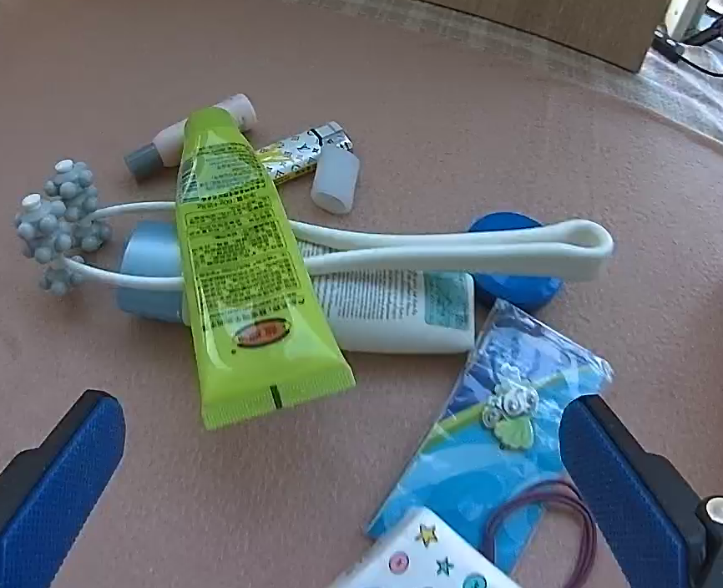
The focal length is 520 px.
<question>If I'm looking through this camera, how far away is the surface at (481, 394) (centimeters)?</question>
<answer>19.6</answer>
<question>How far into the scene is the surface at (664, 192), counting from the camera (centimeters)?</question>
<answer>27.5</answer>
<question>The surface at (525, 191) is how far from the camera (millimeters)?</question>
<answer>262</answer>
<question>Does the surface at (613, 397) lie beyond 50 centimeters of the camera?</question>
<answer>nope</answer>
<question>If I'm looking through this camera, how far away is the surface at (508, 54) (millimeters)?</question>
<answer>330</answer>
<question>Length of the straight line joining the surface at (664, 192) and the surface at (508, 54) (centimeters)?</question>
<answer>14.7</answer>
